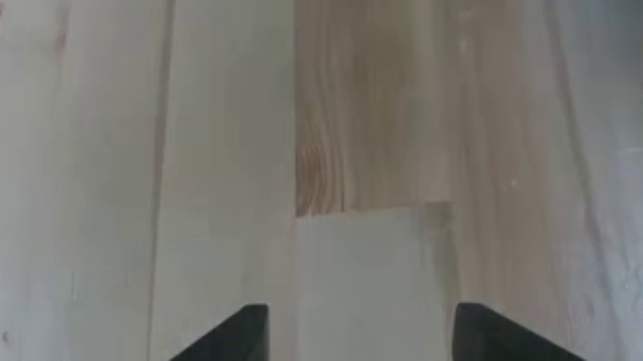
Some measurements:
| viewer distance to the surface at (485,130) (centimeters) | 17.8 |
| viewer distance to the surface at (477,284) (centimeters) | 16.1 |
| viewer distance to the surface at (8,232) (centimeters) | 20.4 |
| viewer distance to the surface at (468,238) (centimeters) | 16.6 |
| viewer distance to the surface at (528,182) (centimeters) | 16.9 |
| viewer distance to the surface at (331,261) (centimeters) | 17.3 |
